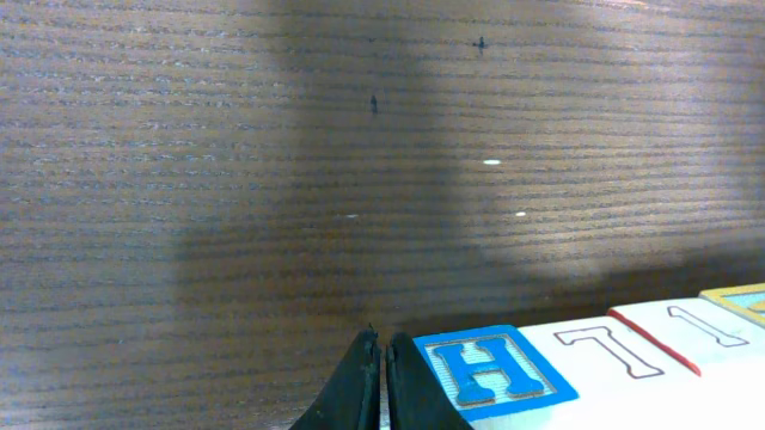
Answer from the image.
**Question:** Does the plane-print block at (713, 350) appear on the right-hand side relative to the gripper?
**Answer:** yes

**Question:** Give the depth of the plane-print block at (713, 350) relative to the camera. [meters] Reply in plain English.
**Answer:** Close to 0.097 meters.

